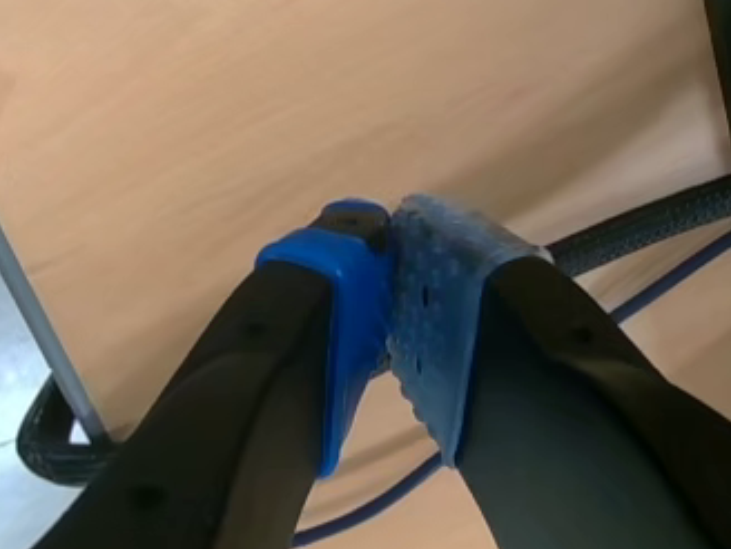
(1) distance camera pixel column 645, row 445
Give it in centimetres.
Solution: 7.6 centimetres
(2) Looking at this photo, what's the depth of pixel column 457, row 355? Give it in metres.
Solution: 0.112 metres
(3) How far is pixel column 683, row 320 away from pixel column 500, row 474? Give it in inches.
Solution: 9.7 inches
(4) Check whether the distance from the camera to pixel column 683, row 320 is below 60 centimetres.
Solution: yes
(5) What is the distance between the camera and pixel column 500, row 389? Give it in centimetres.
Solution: 10.3 centimetres
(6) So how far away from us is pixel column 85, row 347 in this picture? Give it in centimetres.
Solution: 29.1 centimetres
